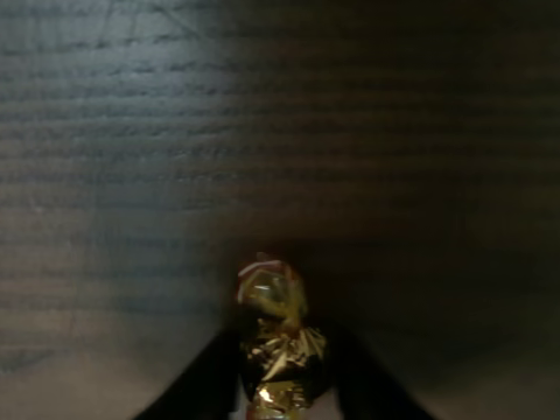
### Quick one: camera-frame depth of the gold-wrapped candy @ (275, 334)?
3.2 in.

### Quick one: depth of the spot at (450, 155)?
3.0 in.

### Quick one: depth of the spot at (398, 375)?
3.9 in.

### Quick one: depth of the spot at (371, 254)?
3.3 in.

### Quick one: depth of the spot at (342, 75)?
2.8 in.

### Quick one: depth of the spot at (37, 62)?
2.8 in.

